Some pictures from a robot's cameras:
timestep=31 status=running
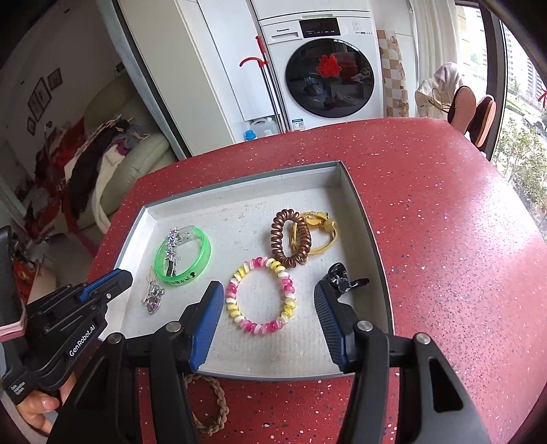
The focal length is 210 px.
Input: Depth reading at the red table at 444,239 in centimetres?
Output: About 16.2 cm from the camera.
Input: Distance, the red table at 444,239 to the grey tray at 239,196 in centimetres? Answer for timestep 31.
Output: They're about 25.1 cm apart.
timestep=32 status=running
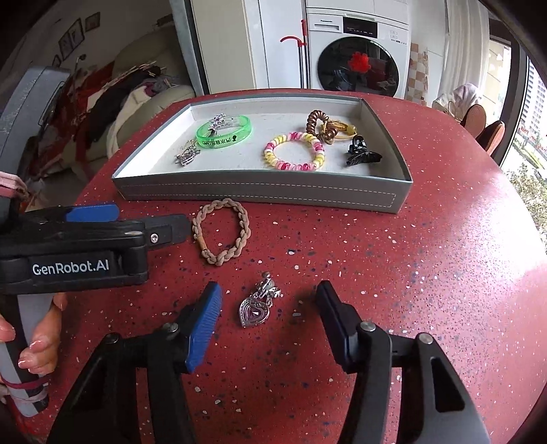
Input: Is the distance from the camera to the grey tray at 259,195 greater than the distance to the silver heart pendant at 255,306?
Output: yes
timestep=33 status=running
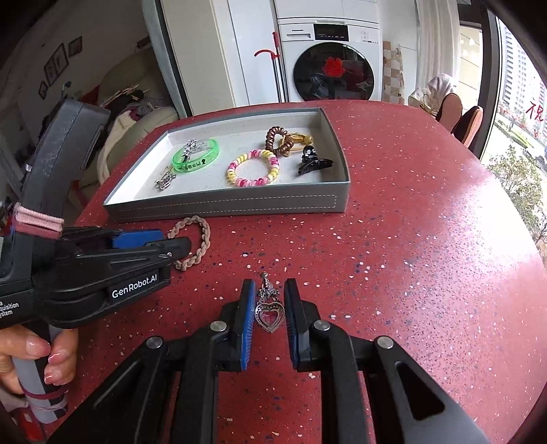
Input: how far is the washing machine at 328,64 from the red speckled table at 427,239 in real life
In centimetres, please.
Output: Around 123.5 cm, point to point.
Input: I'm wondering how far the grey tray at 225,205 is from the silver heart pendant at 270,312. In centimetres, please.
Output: About 11.3 cm apart.
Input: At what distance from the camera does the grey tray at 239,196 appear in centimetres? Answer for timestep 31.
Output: Approximately 26.7 cm.
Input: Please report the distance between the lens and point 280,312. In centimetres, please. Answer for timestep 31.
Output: About 16.8 cm from the camera.
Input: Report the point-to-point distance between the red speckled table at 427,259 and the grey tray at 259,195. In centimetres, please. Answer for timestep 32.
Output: Looks like 14.5 cm.
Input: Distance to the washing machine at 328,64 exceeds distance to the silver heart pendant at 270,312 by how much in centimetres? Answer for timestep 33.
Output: Depth difference is 76.5 cm.
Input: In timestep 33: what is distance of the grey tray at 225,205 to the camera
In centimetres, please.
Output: Roughly 19.4 cm from the viewpoint.
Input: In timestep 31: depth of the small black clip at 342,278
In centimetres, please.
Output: About 15.6 cm from the camera.
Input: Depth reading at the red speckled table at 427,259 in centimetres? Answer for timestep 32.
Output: Estimated at 12.8 cm.
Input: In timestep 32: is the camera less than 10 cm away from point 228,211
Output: no
